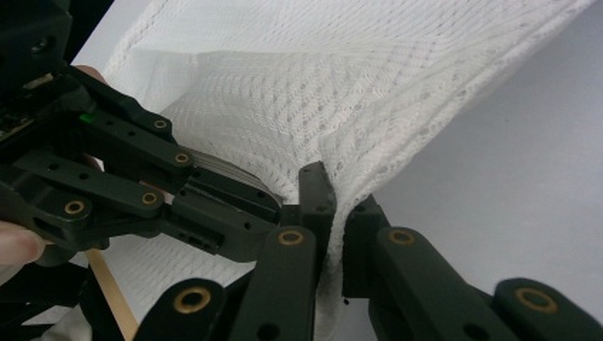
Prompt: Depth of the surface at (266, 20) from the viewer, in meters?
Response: around 0.231 m

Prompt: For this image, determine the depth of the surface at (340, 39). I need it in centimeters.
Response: around 18.3 cm

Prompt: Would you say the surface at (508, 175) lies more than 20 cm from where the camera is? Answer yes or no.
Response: no

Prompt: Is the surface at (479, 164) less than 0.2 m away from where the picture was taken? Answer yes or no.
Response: yes

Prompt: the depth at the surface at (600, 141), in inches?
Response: around 4.2 in

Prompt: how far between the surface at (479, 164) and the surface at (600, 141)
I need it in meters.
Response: around 0.037 m

